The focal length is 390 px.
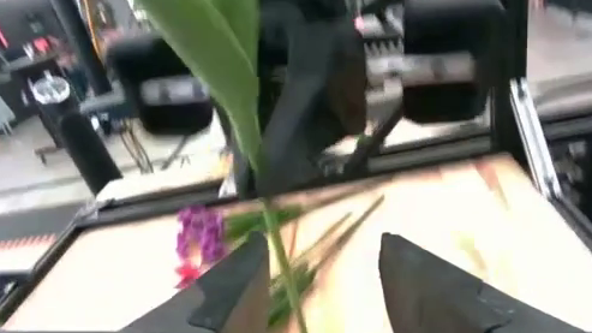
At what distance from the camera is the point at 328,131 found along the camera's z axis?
0.176 m

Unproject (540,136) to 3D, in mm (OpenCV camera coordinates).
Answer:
(308, -38, 493)

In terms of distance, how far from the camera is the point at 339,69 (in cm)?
16.6

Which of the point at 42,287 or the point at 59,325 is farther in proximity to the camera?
the point at 42,287

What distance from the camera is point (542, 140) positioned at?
19.34 inches

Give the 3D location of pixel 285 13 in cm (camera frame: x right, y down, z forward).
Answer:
(-0.5, -7.0, 18.2)

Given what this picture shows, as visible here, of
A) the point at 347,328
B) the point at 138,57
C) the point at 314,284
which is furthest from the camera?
the point at 314,284

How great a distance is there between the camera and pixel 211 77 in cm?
10.8

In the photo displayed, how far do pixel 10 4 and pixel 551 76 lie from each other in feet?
14.580

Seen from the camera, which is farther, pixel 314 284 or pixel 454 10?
pixel 314 284

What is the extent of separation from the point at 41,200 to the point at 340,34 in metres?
3.573

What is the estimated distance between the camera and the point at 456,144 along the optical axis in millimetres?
594

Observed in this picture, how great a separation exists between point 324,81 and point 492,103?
462 millimetres

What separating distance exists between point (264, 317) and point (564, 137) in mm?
601

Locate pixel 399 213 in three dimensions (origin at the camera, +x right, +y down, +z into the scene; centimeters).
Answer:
(13.5, 6.2, 51.2)

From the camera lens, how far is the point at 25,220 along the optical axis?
280.9 cm

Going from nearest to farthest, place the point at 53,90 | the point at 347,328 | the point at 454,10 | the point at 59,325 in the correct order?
the point at 454,10, the point at 347,328, the point at 59,325, the point at 53,90

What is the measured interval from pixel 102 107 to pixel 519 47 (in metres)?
0.876

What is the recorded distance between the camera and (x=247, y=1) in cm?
11.6

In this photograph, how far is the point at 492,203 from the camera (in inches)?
18.95

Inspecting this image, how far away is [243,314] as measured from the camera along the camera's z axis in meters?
0.070

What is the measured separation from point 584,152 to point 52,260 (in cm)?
82.3

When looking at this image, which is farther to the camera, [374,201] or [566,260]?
[374,201]
